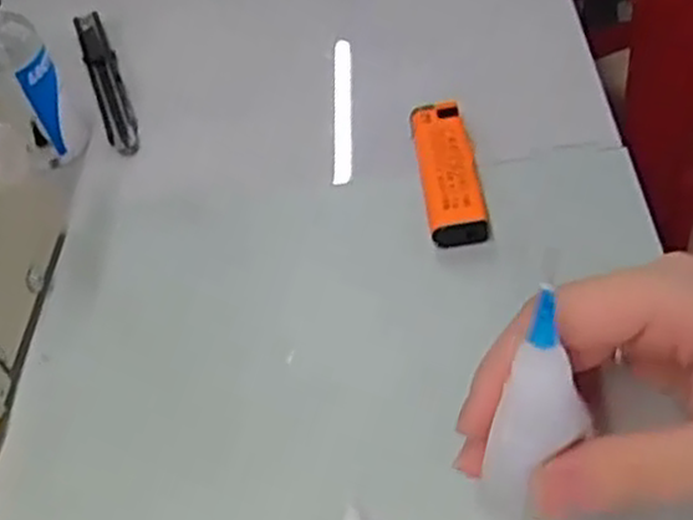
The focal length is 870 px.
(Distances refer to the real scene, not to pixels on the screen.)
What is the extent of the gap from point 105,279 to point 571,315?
0.209 metres

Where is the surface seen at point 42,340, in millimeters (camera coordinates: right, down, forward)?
(-122, 32, 351)

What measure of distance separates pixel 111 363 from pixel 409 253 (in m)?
0.124

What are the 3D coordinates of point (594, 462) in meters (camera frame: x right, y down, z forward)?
(0.065, 0.053, 0.230)

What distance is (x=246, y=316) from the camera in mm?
341

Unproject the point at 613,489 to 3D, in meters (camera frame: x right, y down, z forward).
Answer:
(0.071, 0.061, 0.230)

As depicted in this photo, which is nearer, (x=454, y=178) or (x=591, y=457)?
(x=591, y=457)

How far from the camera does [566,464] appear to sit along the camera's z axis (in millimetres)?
231

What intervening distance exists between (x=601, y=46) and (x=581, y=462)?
133.1 centimetres

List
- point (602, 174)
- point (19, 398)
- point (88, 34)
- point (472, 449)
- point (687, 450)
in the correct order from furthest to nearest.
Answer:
point (88, 34)
point (602, 174)
point (19, 398)
point (472, 449)
point (687, 450)

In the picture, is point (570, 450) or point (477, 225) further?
point (477, 225)

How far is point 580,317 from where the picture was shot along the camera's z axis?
0.779 feet

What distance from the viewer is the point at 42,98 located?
0.402 metres

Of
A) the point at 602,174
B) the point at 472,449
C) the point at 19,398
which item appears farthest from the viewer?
the point at 602,174

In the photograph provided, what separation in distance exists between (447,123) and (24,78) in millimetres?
190

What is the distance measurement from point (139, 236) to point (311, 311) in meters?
0.092

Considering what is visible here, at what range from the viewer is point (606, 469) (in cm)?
22.9

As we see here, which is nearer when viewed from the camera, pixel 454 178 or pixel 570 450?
pixel 570 450

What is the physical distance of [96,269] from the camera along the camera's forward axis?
0.373 meters

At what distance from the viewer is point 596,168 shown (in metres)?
0.370

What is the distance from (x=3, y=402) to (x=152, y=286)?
0.233ft

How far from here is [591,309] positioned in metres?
0.237

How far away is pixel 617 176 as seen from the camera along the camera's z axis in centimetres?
36.9
